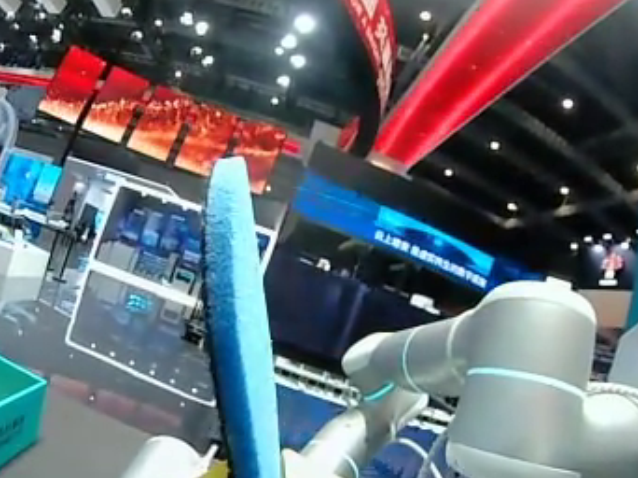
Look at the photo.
<question>Distance of the surface at (x=228, y=40) from the lens? In cm, please. Roughly is fine. Reply in plain English.</question>
<answer>Around 558cm.</answer>
<question>Guess how far the surface at (x=245, y=34) is from the lens. In cm, please. Roughly is fine. Reply in plain English.</question>
<answer>538cm, roughly.</answer>
<question>Camera-to-surface at (x=142, y=90) range? In cm, please. Roughly is fine. Reply in plain English.</question>
<answer>638cm.</answer>
<question>Identify whichever of the surface at (x=385, y=374) and the surface at (x=27, y=176) lies farther from the camera. Reply in plain English.</question>
<answer>I think the surface at (x=27, y=176).</answer>
